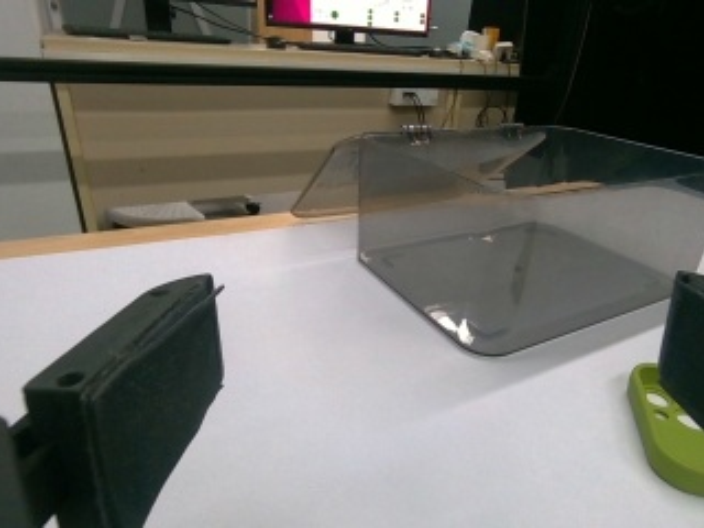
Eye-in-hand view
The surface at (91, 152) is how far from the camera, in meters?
Approximately 1.288 m
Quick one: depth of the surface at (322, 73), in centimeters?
Approximately 113.4 cm
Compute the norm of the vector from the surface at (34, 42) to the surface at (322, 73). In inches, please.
Approximately 25.4 in
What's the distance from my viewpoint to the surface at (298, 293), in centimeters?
Approximately 33.4 cm
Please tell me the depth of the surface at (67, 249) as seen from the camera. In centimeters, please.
Approximately 43.6 cm
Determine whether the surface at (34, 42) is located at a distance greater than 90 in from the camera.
No
